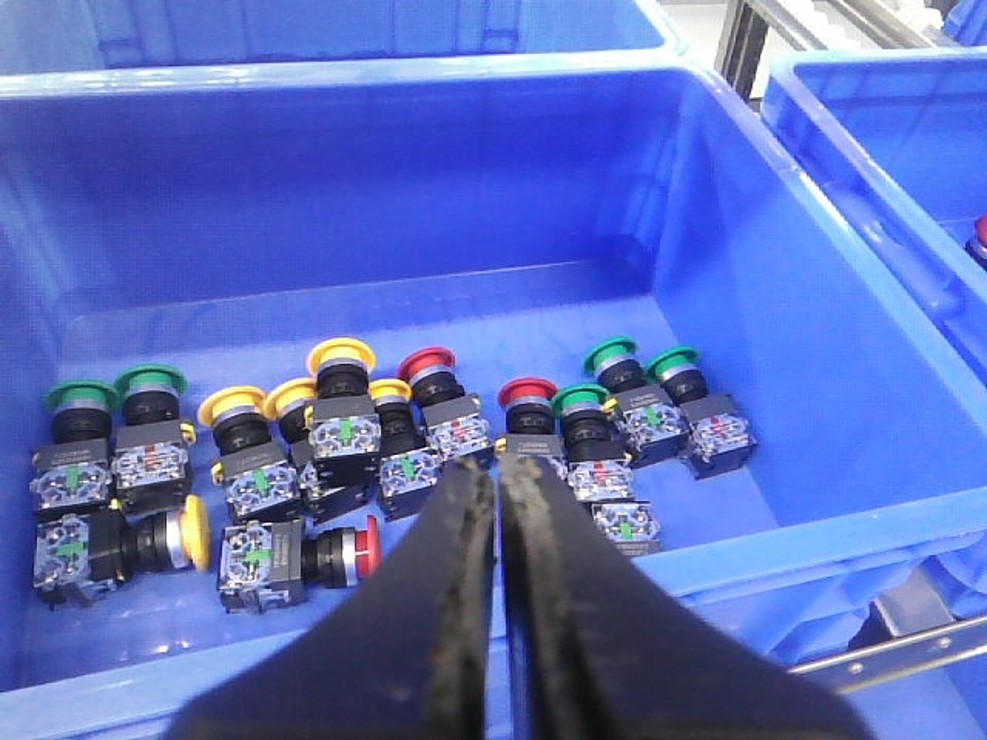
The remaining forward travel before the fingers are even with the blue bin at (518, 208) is 42.3 centimeters.
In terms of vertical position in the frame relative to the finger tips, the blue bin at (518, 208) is further up.
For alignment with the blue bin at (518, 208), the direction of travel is right.
